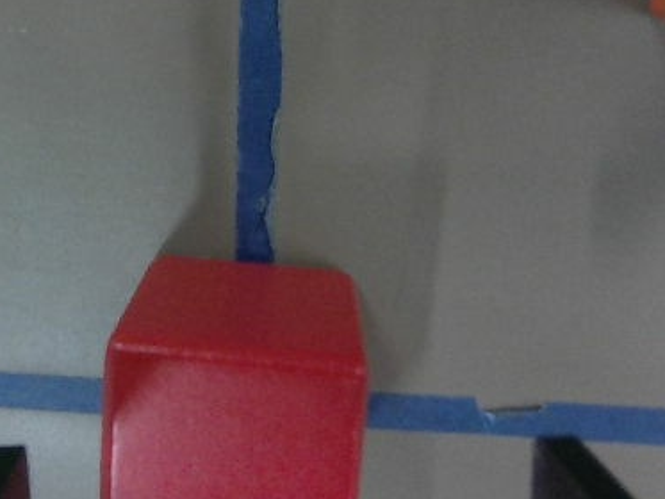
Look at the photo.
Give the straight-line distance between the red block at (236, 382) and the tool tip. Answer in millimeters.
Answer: Measured at the fingertips, my distance to the red block at (236, 382) is 19 millimeters.
